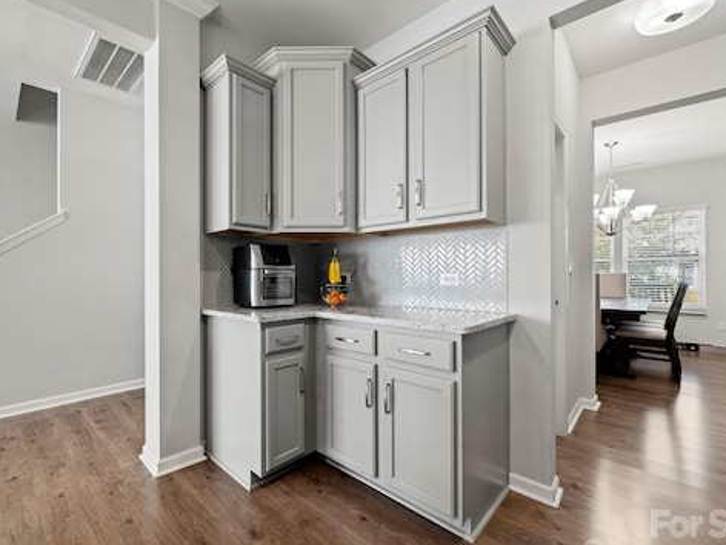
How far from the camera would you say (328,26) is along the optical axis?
102 inches

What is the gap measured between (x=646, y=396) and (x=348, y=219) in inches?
134

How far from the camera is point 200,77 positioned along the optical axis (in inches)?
88.1

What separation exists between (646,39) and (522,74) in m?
1.53

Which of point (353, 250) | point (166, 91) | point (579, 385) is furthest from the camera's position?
point (579, 385)

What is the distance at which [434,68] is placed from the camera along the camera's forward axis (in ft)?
6.60

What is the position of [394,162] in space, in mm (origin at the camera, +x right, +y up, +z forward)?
(156, 644, 2176)

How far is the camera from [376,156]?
2250mm

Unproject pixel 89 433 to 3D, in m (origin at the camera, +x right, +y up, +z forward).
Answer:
(-2.00, -1.17, 2.40)

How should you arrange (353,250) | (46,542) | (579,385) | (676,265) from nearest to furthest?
(46,542) < (353,250) < (579,385) < (676,265)

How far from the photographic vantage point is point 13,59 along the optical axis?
8.45 ft

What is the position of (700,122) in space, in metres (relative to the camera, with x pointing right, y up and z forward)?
(3.82, 1.74, 4.79)

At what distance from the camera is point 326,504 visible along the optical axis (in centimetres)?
182

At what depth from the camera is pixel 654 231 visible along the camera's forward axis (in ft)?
22.6

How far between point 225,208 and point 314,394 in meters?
1.23

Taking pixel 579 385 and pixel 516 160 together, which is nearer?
pixel 516 160

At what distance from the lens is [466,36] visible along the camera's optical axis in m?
1.92

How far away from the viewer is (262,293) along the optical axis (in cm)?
227

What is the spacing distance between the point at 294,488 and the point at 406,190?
176 centimetres

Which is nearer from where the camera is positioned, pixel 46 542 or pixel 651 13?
pixel 46 542

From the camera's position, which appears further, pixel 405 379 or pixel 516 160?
pixel 516 160

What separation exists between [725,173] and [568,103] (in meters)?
5.17

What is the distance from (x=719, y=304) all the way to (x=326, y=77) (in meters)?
7.20
